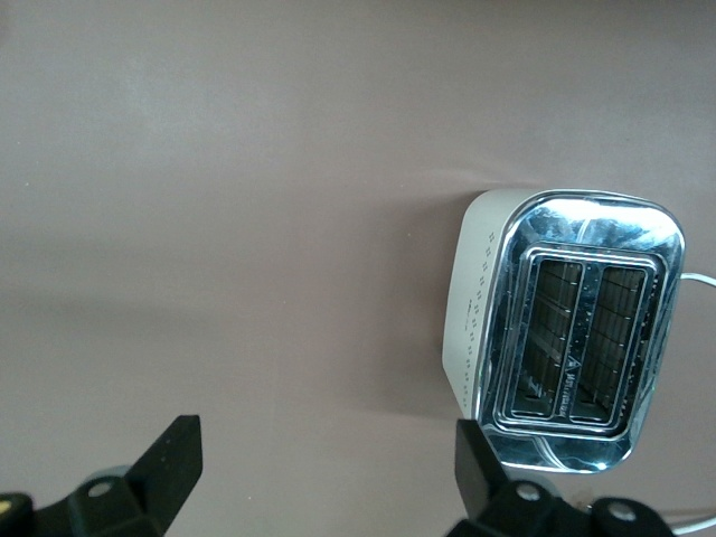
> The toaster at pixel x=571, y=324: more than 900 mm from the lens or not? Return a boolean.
false
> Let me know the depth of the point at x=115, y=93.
approx. 494 mm
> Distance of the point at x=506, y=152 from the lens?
approx. 505 mm
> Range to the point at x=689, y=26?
approx. 478 mm
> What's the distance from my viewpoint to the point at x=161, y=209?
approx. 520 mm
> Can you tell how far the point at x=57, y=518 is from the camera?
approx. 101 mm
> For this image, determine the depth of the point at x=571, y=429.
approx. 374 mm
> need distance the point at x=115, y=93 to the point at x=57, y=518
approx. 518 mm
